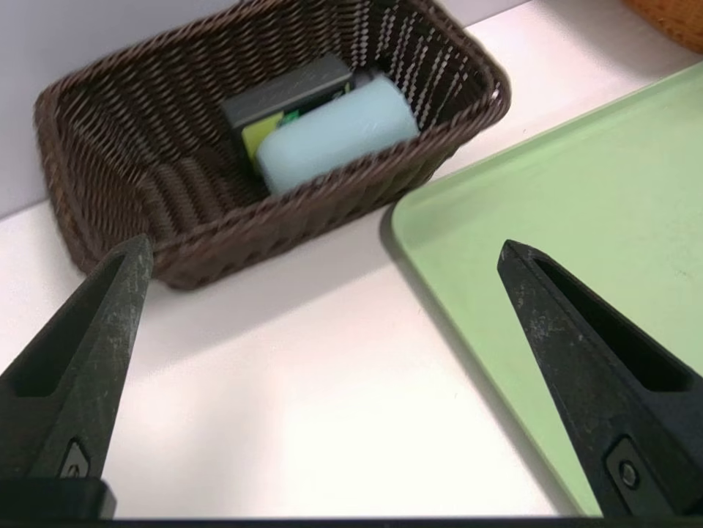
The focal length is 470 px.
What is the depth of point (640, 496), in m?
0.07
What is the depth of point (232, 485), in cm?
29.6
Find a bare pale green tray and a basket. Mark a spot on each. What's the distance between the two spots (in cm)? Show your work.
Bare pale green tray: pixel (625, 191), depth ≈ 35.6 cm
Basket: pixel (139, 160), depth ≈ 41.9 cm
Gap in the image plane ≈ 39.0 cm
Depth gap = 41.9 - 35.6 = 6.3 cm
Total distance = sqrt(gap in the image plane^2 + depth gap^2) = sqrt(39.0^2 + 6.3^2) = 39.5 cm
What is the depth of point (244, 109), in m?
0.35
